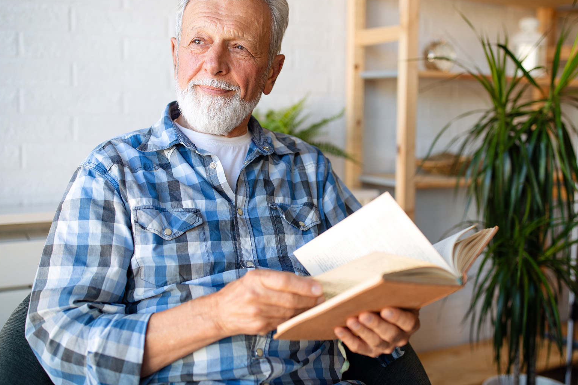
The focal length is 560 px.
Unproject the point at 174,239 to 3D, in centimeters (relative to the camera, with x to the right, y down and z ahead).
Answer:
(-23, 10, 116)

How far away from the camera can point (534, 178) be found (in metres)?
1.72

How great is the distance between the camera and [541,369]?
2640 millimetres

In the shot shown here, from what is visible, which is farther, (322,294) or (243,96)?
(243,96)

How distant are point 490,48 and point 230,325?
110 cm

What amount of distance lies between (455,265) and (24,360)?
31.6 inches

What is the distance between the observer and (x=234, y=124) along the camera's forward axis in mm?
1365

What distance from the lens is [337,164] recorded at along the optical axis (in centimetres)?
247

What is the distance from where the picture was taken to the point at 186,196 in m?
1.22

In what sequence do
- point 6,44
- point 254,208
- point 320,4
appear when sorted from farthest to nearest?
point 320,4 > point 6,44 > point 254,208

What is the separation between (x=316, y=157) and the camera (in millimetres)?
1485

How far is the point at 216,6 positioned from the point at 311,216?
545 millimetres

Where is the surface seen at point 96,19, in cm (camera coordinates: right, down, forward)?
(-67, -60, 197)

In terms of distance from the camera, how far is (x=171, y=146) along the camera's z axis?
126 cm

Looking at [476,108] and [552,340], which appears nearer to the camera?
[552,340]

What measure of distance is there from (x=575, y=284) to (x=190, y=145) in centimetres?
146

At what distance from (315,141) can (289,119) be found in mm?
361

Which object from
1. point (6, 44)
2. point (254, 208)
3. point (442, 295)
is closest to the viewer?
point (442, 295)

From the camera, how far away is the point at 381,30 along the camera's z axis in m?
2.26

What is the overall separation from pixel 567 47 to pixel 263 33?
6.82 ft

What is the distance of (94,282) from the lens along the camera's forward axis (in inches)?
42.0

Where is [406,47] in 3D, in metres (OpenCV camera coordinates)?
(0.45, -0.55, 2.10)

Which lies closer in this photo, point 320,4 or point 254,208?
point 254,208
